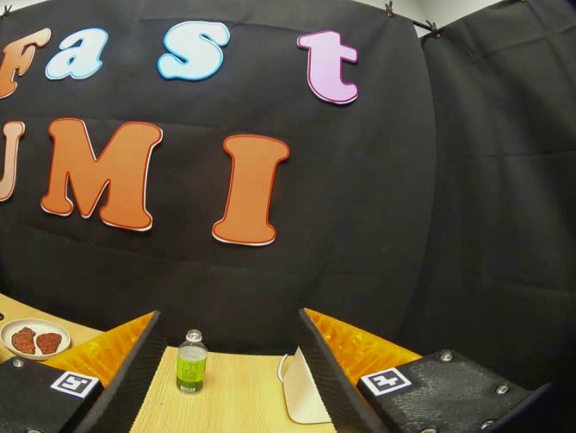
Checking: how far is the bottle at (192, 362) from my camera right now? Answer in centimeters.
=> In camera coordinates, the bottle at (192, 362) has a depth of 43.4 centimeters.
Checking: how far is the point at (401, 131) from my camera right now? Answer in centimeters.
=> In camera coordinates, the point at (401, 131) has a depth of 75.9 centimeters.
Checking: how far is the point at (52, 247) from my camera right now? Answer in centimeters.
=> In camera coordinates, the point at (52, 247) has a depth of 56.9 centimeters.
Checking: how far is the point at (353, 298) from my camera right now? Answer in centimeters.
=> In camera coordinates, the point at (353, 298) has a depth of 76.8 centimeters.
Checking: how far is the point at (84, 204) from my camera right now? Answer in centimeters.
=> In camera coordinates, the point at (84, 204) has a depth of 57.7 centimeters.
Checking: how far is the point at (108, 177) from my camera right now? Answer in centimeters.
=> In camera coordinates, the point at (108, 177) has a depth of 58.3 centimeters.
